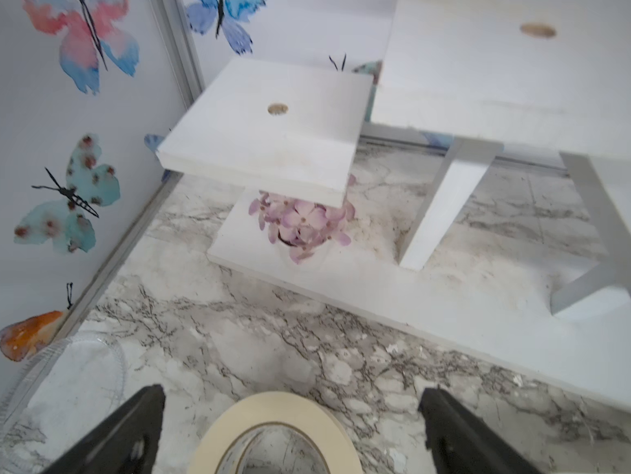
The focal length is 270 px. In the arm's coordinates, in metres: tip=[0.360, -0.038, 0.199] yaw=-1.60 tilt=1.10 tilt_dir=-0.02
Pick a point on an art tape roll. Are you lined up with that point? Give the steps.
Art tape roll: at (267, 410)
Where the gripper would land, going straight down: (292, 430)
Offset right in the image ≈ -0.018 m
Offset up in the image ≈ 0.011 m
Image right, in the arm's axes = (cos(yaw), sin(yaw)) = (cos(-1.60), sin(-1.60)) = (-0.029, -1.000)
Image up, in the arm's axes = (-sin(yaw), cos(yaw)) = (1.000, -0.029)
Move = offset right · image right + offset up · image up = -0.018 · (-0.029, -1.000) + 0.011 · (1.000, -0.029) = (0.012, 0.018) m
Goal = tip + move = (0.360, -0.038) + (0.012, 0.018) = (0.372, -0.020) m
Length of the move = √(0.012² + 0.018²) = 0.022 m
Lined up (within 0.02 m)? 0.022 ≥ 0.02, so no
